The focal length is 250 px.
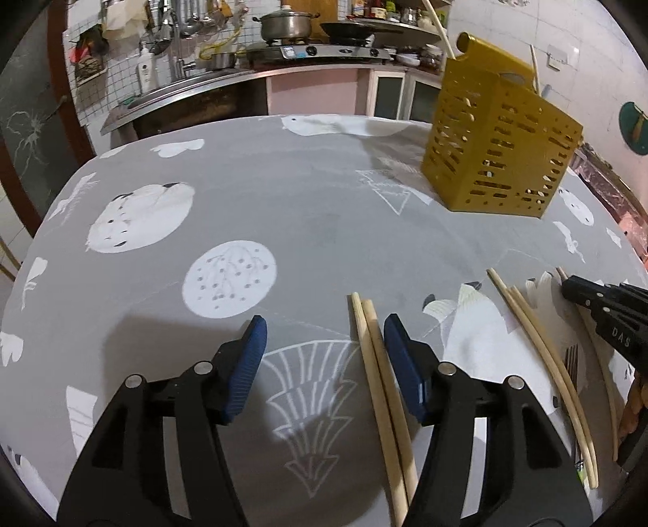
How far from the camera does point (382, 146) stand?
26.4 centimetres

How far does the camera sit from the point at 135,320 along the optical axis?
12.1cm

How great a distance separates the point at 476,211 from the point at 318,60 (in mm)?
1067

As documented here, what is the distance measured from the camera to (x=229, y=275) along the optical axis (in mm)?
148

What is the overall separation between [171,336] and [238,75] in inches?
35.95

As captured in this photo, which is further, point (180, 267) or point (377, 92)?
point (377, 92)

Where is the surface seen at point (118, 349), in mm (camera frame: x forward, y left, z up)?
(107, 127, -56)

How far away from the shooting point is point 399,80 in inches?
45.61

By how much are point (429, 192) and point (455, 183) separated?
3.0 cm

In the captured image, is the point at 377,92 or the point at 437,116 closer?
the point at 437,116

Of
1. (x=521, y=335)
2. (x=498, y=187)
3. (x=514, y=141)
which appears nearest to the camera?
(x=521, y=335)

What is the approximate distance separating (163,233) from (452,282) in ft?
0.711

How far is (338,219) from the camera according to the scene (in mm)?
184

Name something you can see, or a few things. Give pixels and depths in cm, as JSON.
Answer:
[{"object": "desk", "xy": [283, 195], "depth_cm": 19.9}]

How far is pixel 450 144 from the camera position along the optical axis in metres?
0.187

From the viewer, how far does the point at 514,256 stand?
17.1cm

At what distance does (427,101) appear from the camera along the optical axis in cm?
118.6

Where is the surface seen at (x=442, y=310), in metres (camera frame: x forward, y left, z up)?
(0.140, -0.073, -0.032)
